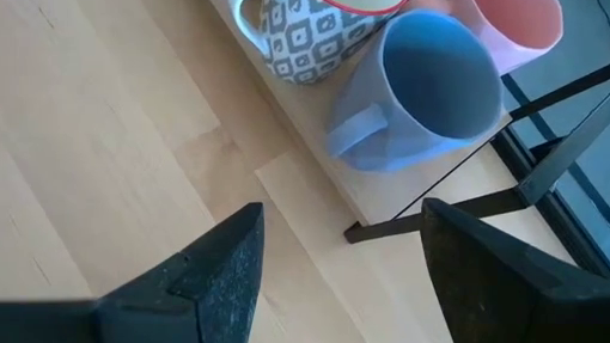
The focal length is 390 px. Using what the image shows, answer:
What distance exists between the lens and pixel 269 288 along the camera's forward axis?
300mm

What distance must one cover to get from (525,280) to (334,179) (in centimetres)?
23.8

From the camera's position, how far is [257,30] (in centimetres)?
26.5

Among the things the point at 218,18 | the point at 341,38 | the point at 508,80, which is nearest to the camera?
the point at 341,38

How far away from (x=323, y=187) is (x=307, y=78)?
96 mm

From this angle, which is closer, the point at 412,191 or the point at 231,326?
the point at 231,326

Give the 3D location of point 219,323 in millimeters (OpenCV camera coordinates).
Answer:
(-15, 26, 69)

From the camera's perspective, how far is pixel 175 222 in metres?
0.291

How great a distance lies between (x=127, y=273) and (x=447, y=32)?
268 mm

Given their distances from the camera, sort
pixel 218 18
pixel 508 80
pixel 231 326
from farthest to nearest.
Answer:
pixel 508 80 → pixel 218 18 → pixel 231 326

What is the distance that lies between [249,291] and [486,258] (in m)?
0.050

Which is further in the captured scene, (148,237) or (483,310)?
(148,237)

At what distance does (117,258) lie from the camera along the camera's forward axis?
272 millimetres

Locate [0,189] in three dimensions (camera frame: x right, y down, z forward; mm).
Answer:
(-203, 12, 261)

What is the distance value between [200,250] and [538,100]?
1.230 feet

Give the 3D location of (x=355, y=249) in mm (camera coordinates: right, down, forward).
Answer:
(43, 65, 332)

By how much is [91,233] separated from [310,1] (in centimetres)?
21.2

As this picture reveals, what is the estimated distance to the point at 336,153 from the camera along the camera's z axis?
0.787 feet

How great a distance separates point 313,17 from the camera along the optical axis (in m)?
0.224

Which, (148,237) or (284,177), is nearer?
(148,237)

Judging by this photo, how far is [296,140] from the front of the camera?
1.123ft

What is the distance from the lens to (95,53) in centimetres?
30.7

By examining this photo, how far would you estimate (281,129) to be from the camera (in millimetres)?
341
